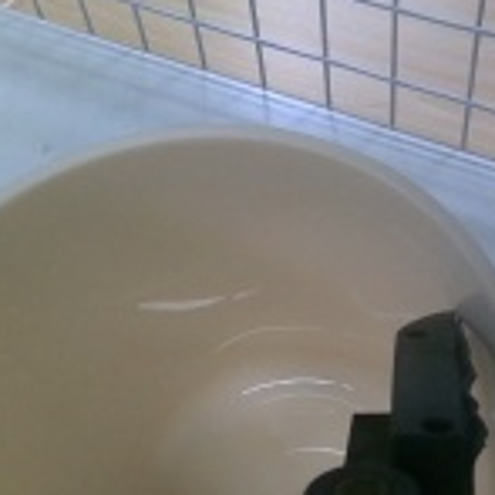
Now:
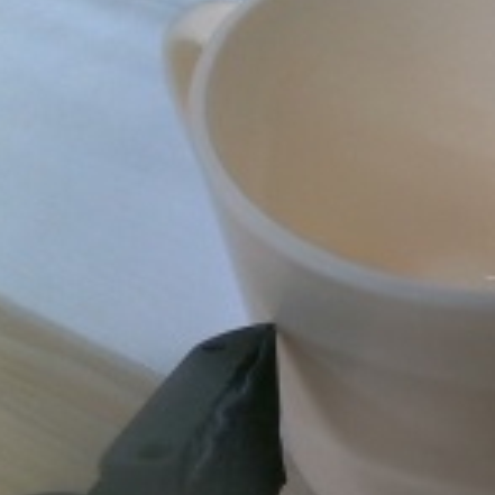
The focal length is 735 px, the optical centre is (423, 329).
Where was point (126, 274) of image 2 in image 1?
out of view
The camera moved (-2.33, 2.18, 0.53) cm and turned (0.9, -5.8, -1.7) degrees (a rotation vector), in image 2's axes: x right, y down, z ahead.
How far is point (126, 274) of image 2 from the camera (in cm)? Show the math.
Match in image 1: out of view, so can't triangulate
Depth by eye: about 20.3 cm
